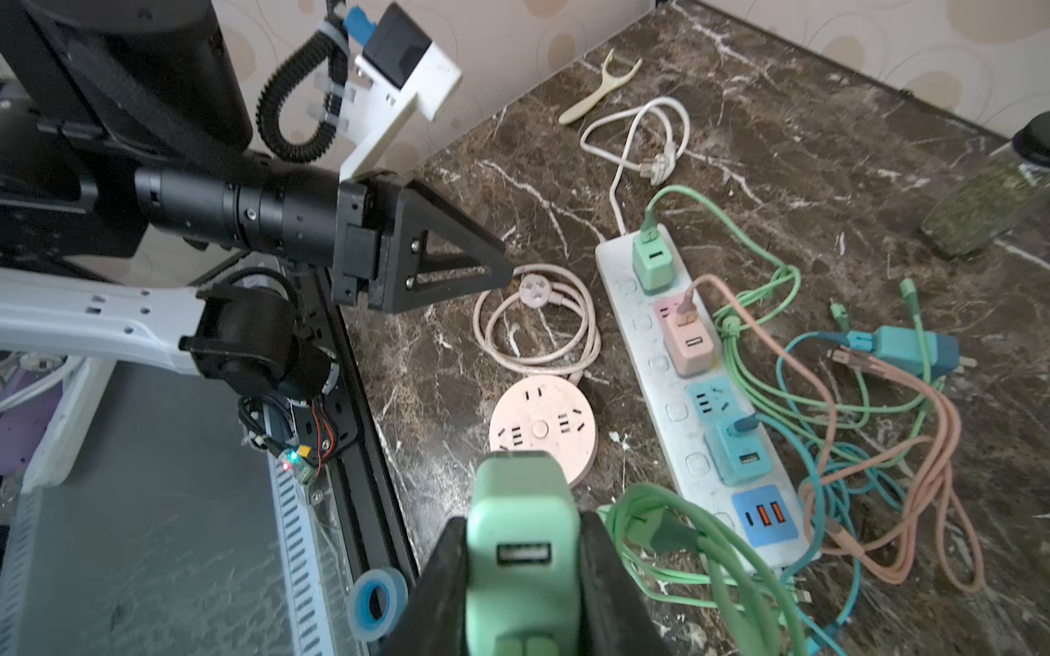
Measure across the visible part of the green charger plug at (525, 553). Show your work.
True size ≈ 2.4 cm
Endpoints: (468, 553), (578, 553)
Apparent size = 578 − 468 = 110 px
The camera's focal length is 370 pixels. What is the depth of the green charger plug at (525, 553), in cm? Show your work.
Depth = focal length × true size ÷ apparent size = 370 × 2.4 ÷ 110 = 8.1 cm
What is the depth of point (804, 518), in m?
0.260
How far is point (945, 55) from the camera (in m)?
0.408
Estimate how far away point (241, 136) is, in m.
0.186
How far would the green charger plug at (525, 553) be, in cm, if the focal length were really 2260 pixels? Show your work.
Depth = focal length × true size ÷ apparent size = 2260 × 2.4 ÷ 110 = 49.3 cm
